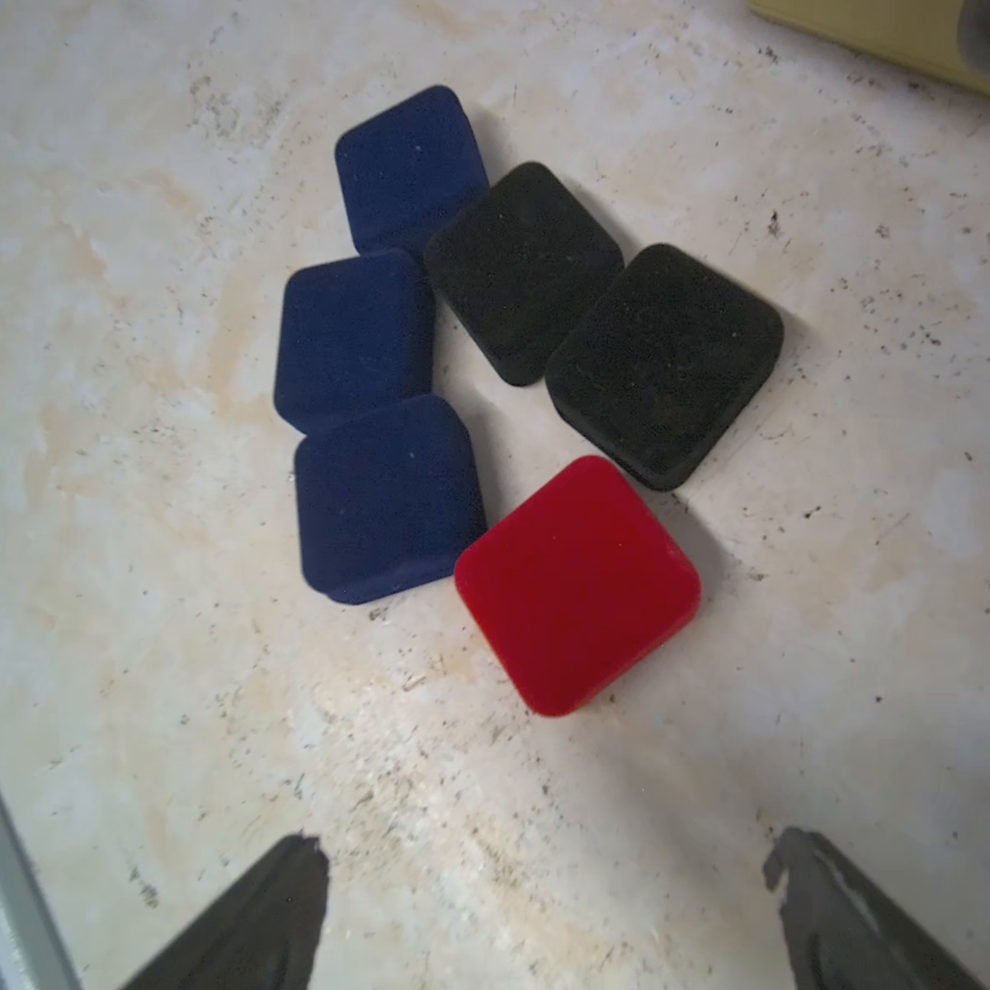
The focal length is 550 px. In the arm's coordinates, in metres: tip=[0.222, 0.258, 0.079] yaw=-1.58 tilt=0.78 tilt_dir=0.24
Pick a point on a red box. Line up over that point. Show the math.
Red box: at (580, 589)
Going straight down, the gripper lands at: (611, 783)
Gap right in the picture: about -0.003 m
Gap up in the picture: about 0.048 m
Picture right, in the arm's axes = (cos(yaw), sin(yaw)) = (cos(-1.58), sin(-1.58)) = (-0.009, -1.000)
Picture up, in the arm's axes = (-sin(yaw), cos(yaw)) = (1.000, -0.009)
Move = gap right * picture right + gap up * picture up = -0.003 * (-0.009, -1.000) + 0.048 * (1.000, -0.009) = (0.048, 0.003) m
New position = tip + move = (0.222, 0.258) + (0.048, 0.003) = (0.270, 0.261) m
Distance to move = sqrt(0.048^2 + 0.003^2) = 0.048 m
Lined up before the move (within 0.02 m)? 0.048 >= 0.02, so no
